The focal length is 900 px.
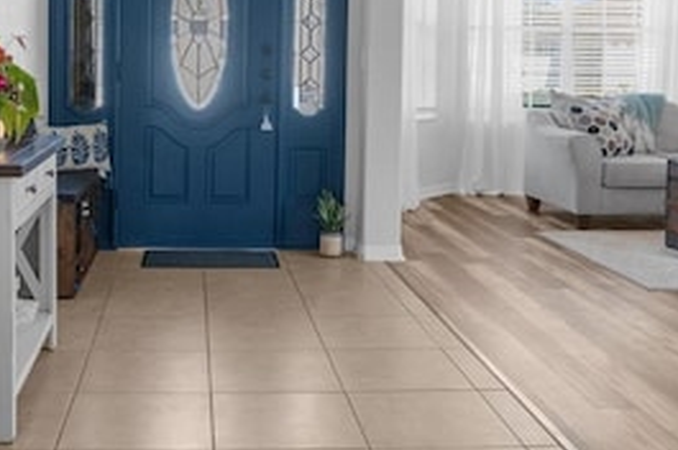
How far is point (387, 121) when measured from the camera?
547 cm

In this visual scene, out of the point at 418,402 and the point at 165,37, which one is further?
the point at 165,37

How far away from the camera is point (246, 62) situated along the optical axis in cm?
549

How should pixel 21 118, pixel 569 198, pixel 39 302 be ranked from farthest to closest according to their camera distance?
pixel 569 198, pixel 39 302, pixel 21 118

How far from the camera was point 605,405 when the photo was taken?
3465 mm

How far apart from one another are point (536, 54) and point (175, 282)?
4.55 meters

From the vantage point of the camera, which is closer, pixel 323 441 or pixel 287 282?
pixel 323 441

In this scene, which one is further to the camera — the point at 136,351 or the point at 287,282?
the point at 287,282

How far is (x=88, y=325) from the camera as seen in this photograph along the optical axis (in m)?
4.07

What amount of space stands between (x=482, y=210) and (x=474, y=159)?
0.82 m

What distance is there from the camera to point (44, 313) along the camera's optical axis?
11.9ft

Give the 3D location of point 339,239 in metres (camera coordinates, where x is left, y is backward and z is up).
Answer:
(0.01, -5.60, -0.07)

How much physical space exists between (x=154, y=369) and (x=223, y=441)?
2.32 feet

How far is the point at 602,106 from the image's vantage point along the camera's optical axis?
23.5 ft

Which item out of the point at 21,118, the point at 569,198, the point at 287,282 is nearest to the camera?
the point at 21,118

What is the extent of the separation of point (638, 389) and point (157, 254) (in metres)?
2.90

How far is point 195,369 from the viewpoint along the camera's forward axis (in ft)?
11.8

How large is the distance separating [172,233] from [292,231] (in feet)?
2.48

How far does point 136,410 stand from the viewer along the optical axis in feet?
10.4

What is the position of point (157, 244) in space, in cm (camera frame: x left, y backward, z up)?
(115, -564, -12)

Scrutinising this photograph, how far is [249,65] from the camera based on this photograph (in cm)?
550

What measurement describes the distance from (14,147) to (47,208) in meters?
0.50

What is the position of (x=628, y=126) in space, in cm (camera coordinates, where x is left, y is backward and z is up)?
(-219, -718, 78)
